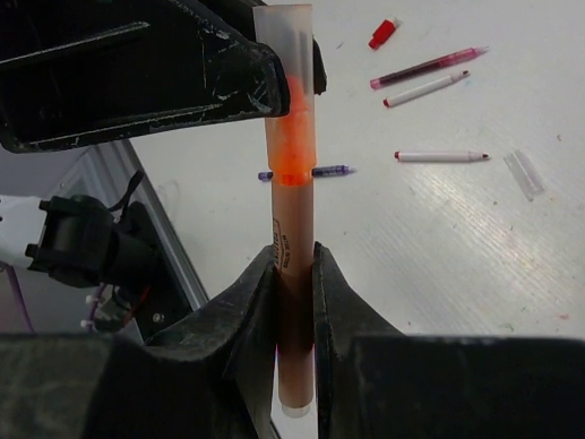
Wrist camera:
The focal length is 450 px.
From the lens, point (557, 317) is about 0.322m away.
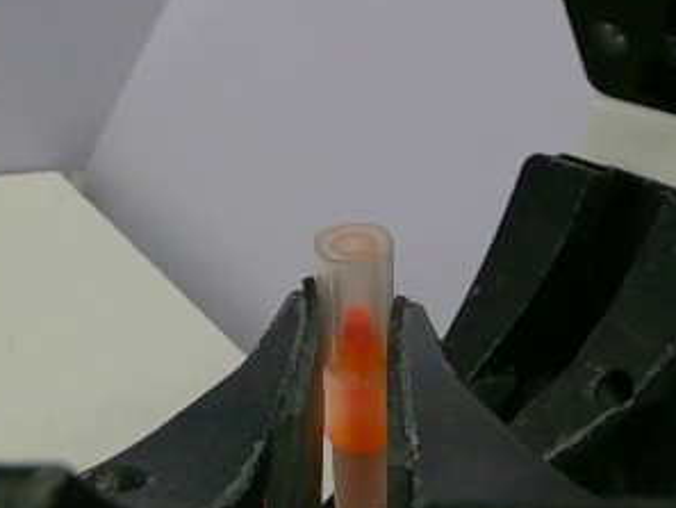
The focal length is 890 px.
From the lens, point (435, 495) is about 0.074m away.
